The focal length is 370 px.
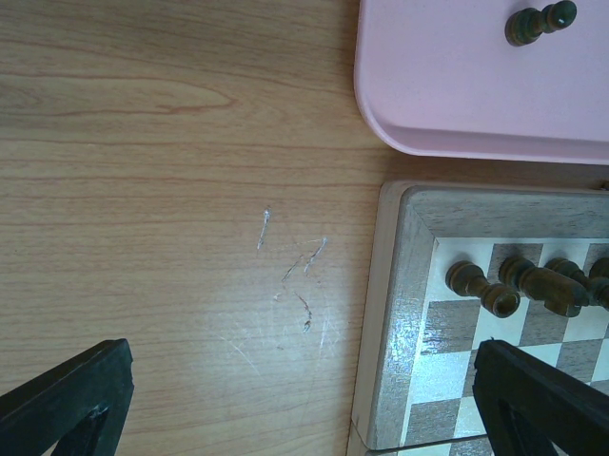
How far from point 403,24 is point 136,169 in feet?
0.439

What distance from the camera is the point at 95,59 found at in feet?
0.471

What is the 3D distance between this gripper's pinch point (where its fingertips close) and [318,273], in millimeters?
97

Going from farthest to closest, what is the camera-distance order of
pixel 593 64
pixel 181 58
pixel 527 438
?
pixel 593 64 > pixel 181 58 > pixel 527 438

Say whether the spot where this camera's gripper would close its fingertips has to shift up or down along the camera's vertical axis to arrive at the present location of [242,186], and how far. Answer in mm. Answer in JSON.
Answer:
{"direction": "up", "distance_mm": 54}

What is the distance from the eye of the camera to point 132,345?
0.584ft

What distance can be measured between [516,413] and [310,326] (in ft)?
0.415

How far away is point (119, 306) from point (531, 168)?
0.225 m

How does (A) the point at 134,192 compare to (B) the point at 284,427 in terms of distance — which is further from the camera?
(B) the point at 284,427

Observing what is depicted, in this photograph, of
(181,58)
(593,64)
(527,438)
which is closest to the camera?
(527,438)

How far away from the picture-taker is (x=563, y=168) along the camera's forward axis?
8.26 inches

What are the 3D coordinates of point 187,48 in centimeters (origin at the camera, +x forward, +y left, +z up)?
(15.0, 4.6, 7.4)

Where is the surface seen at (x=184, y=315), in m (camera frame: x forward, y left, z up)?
(0.180, 0.057, -0.042)

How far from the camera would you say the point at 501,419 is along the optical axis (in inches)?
3.24

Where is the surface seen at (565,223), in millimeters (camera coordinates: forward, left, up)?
(189, -136, 3)

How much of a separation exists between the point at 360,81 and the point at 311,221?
0.222 feet

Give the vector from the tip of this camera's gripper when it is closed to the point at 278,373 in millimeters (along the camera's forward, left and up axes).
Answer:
(106, 13, -44)

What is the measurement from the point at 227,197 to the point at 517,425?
134 mm

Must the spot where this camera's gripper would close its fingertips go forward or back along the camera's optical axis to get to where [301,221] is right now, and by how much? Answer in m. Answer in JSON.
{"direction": "forward", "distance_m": 0.086}

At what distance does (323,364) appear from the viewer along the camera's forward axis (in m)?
0.207

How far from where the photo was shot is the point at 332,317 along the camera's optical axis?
20.0cm

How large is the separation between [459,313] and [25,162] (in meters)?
0.207

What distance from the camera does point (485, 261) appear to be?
0.183 m

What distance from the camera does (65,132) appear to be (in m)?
0.148

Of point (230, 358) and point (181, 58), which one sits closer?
point (181, 58)

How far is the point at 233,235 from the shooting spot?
0.576 ft

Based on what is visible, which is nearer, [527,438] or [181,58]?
[527,438]
